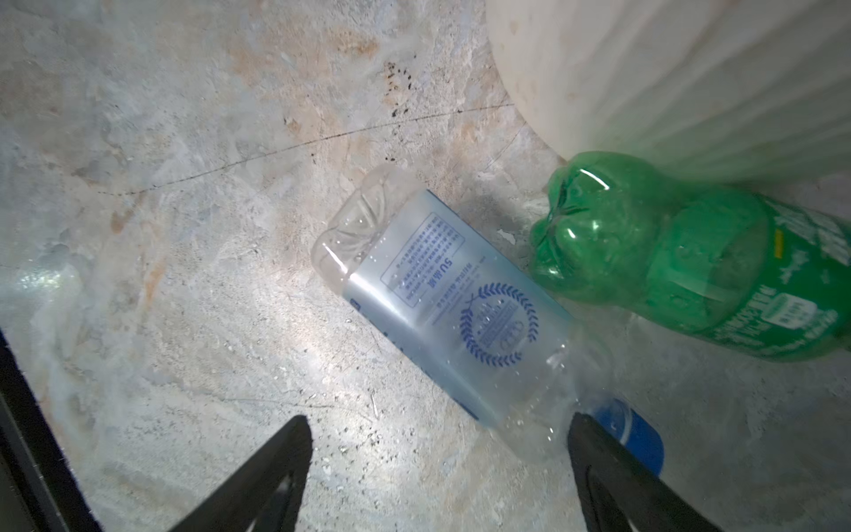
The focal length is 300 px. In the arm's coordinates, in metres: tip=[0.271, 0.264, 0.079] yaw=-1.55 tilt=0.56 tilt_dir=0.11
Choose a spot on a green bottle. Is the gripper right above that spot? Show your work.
Green bottle: at (728, 264)
Spot straight below the gripper: (440, 371)
Offset right in the picture ≈ 0.101 m
Offset up in the picture ≈ 0.050 m
Picture right, in the arm's axes = (cos(yaw), sin(yaw)) = (cos(-1.55), sin(-1.55)) = (0.021, -1.000)
Picture up, in the arm's axes = (-sin(yaw), cos(yaw)) = (1.000, 0.021)
Move = offset right × picture right + offset up × picture up = 0.101 × (0.021, -1.000) + 0.050 × (1.000, 0.021) = (0.052, -0.100) m
Goal = tip + move = (0.271, 0.264) + (0.052, -0.100) = (0.323, 0.164) m
Distance to move = √(0.052² + (-0.100)²) = 0.113 m
Lined up (within 0.02 m)? 0.113 ≥ 0.02, so no
